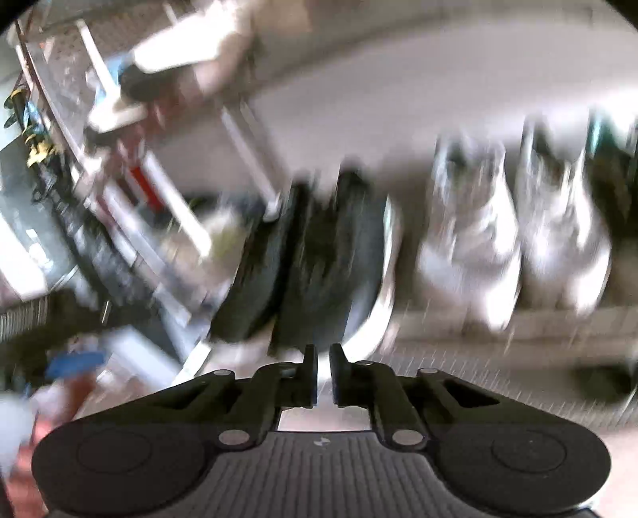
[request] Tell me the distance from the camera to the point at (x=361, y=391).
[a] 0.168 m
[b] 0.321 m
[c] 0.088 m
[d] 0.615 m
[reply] [c] 0.088 m
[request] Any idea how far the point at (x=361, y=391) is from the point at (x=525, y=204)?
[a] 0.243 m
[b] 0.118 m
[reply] [a] 0.243 m
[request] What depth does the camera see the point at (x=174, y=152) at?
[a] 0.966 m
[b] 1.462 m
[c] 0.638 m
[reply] [c] 0.638 m
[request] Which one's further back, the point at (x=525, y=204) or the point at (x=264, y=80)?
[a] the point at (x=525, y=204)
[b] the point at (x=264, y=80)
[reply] [b] the point at (x=264, y=80)
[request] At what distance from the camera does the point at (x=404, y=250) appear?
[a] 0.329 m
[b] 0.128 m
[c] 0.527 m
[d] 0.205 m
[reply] [a] 0.329 m
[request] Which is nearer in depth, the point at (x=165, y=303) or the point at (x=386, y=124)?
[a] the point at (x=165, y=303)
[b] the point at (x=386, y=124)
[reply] [b] the point at (x=386, y=124)
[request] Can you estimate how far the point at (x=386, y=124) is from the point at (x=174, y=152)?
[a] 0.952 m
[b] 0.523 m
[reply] [b] 0.523 m
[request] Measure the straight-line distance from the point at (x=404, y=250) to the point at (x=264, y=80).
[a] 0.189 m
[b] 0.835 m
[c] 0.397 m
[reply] [c] 0.397 m
